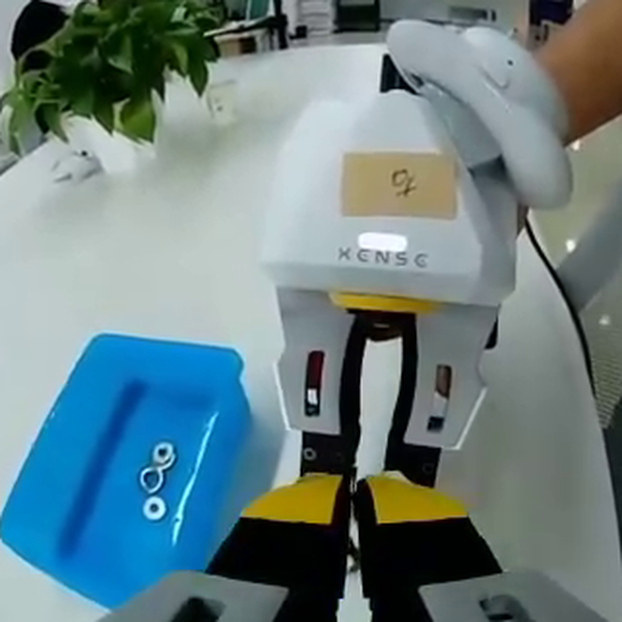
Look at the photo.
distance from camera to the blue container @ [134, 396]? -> Approximately 27.2 cm.
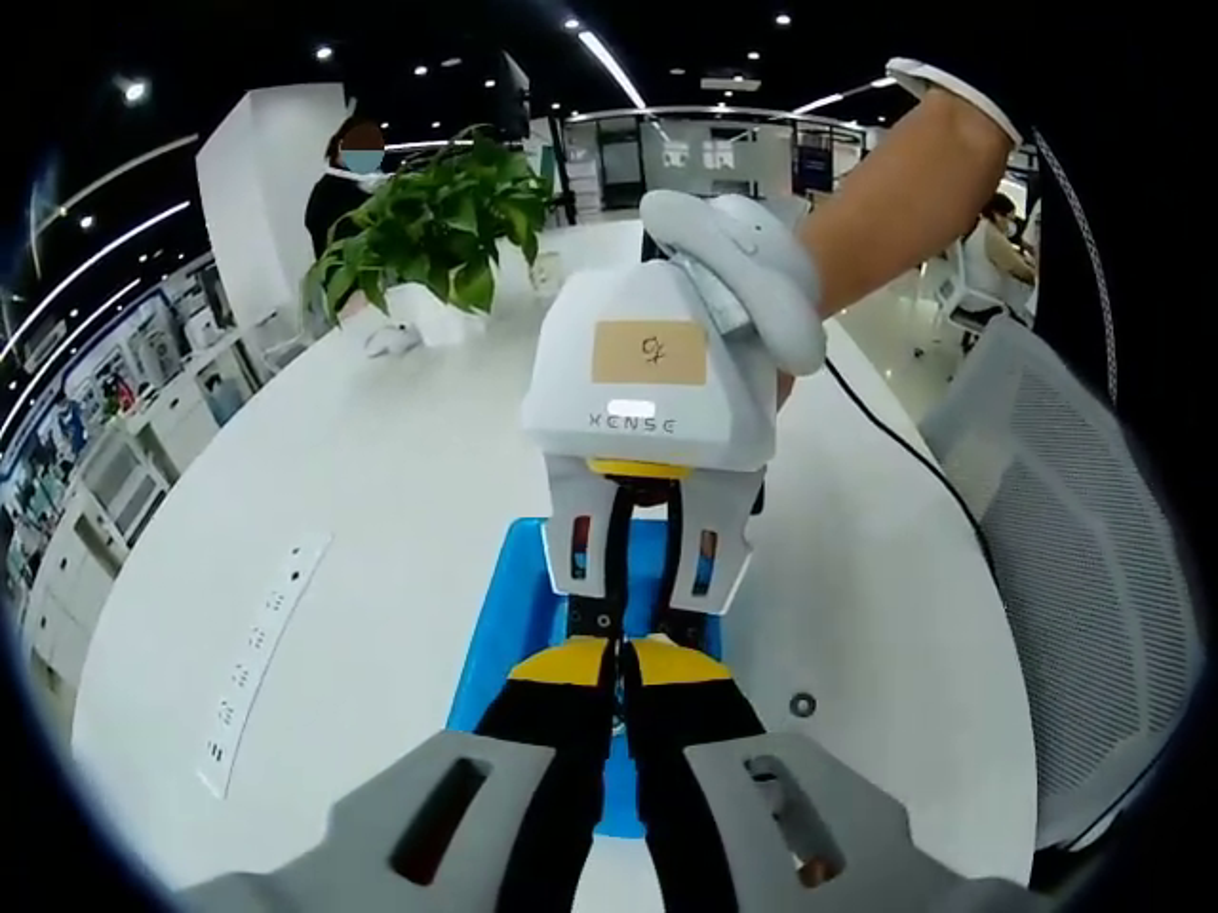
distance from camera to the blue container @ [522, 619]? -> Approximately 22.5 cm.
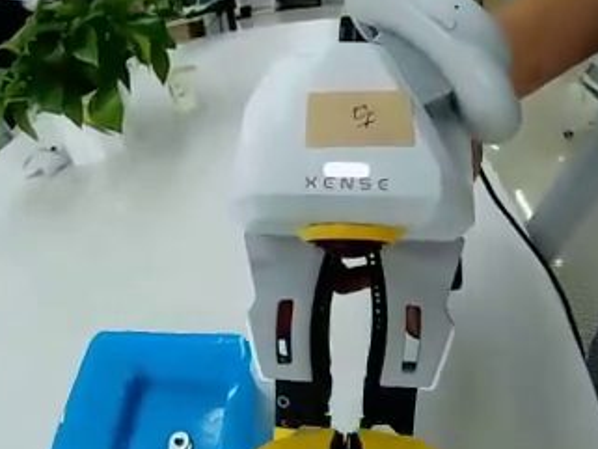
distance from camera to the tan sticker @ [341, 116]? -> Approximately 9.1 cm.
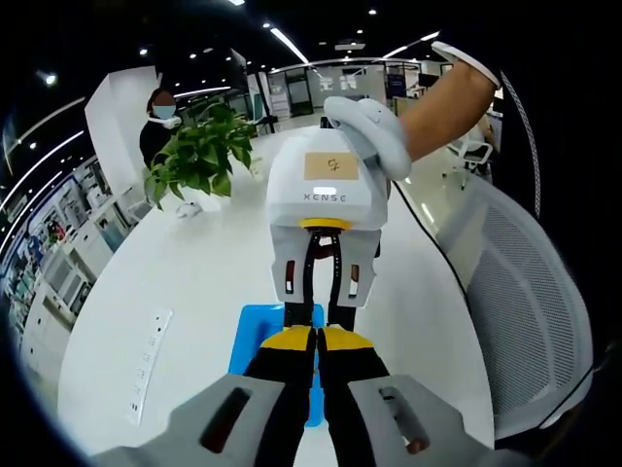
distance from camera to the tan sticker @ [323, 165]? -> Approximately 9.4 cm.
